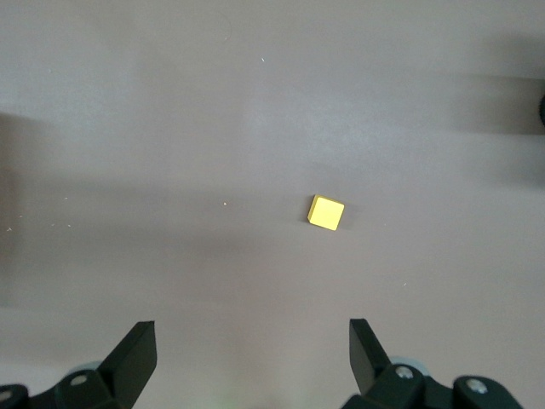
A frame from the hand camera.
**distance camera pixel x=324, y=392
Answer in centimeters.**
Around 70.0 cm

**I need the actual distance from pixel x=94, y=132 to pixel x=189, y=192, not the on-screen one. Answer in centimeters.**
Around 21.4 cm

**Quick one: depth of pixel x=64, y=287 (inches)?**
Around 26.7 in

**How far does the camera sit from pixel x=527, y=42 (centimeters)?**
Around 57.8 cm

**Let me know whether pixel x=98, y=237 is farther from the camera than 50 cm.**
Yes

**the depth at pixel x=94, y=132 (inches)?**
Around 24.6 in

